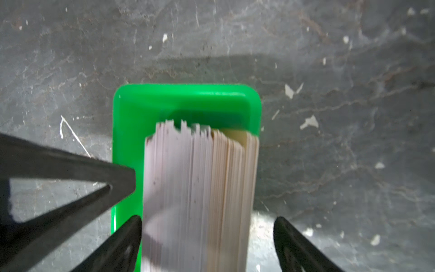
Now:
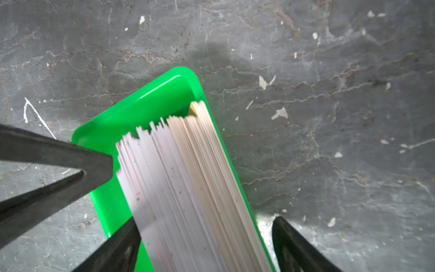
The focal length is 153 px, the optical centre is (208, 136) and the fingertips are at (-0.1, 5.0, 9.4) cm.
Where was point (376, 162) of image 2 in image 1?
[428, 174]
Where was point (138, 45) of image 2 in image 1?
[161, 62]
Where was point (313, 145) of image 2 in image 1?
[349, 155]
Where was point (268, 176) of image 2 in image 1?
[299, 189]
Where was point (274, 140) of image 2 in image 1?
[303, 151]
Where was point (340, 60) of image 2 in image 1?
[377, 63]
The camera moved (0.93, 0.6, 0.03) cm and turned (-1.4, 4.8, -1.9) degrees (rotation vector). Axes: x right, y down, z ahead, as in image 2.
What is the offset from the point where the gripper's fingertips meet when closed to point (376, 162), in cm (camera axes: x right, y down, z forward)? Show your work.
In image 1: (428, 174)
Lens distortion: small, but non-square pixels can throw off triangulation
Depth ~ 10.0 cm
Right of the camera ~ 11.1 cm
Down from the camera ~ 1.6 cm
Offset = (right, down, depth) - fingertips = (11.1, 1.6, 10.0) - (-0.1, 5.0, 9.4) = (11.2, -3.4, 0.6) cm
If I closed now, would that point be between the fingertips? no
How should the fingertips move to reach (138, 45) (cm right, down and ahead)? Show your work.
In image 1: (161, 62)
Lens distortion: small, but non-square pixels can throw off triangulation
Depth ~ 13.1 cm
Right of the camera ~ -6.0 cm
Down from the camera ~ -7.3 cm
Offset = (right, down, depth) - fingertips = (-6.0, -7.3, 13.1) - (-0.1, 5.0, 9.4) = (-5.9, -12.3, 3.7) cm
If I closed now, would that point be between the fingertips? no
